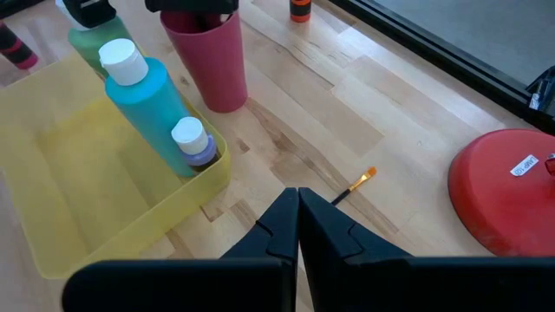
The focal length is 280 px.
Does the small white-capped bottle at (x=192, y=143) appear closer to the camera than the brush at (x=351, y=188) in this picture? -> yep
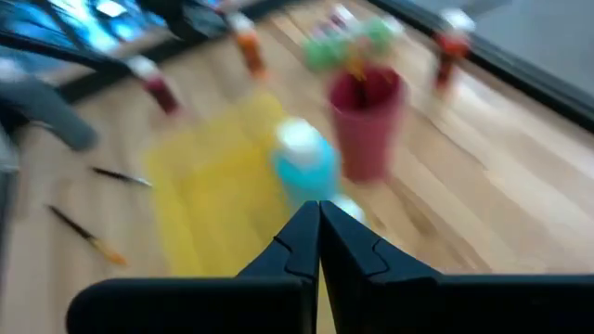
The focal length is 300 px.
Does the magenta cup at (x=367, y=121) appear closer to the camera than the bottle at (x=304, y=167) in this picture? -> nope
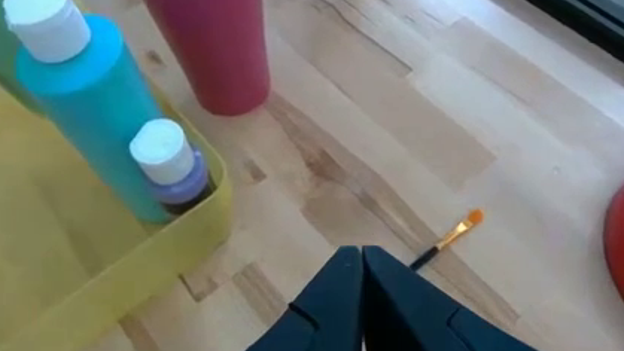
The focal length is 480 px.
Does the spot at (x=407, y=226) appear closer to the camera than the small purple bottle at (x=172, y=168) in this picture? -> nope
